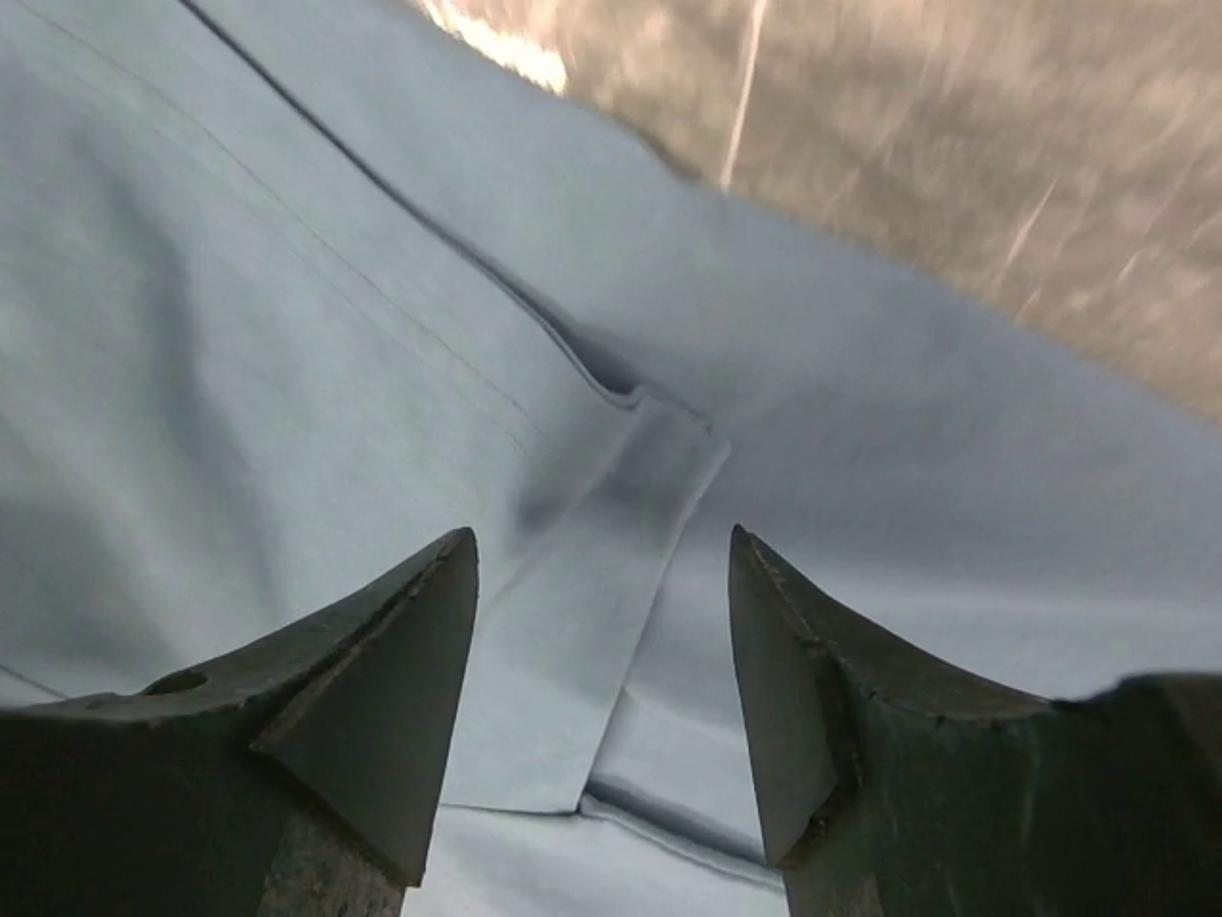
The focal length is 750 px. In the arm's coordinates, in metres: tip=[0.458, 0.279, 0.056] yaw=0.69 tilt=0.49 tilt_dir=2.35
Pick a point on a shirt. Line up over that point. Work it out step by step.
Shirt: at (611, 572)
Where the gripper would land: (613, 471)
Error right in the image: about -0.001 m
Error up in the image: about -0.029 m
Image right, in the arm's axes = (cos(yaw), sin(yaw)) = (cos(0.69), sin(0.69)) = (0.771, 0.637)
Image up, in the arm's axes = (-sin(yaw), cos(yaw)) = (-0.637, 0.771)
Move = error right * image right + error up * image up = -0.001 * (0.771, 0.637) + (-0.029) * (-0.637, 0.771) = (0.018, -0.023) m
New position = tip + move = (0.458, 0.279) + (0.018, -0.023) = (0.476, 0.256) m
Distance to move = sqrt(0.018^2 + (-0.023)^2) = 0.029 m
Already lined up (within 0.02 m)? 0.029 >= 0.02, so no
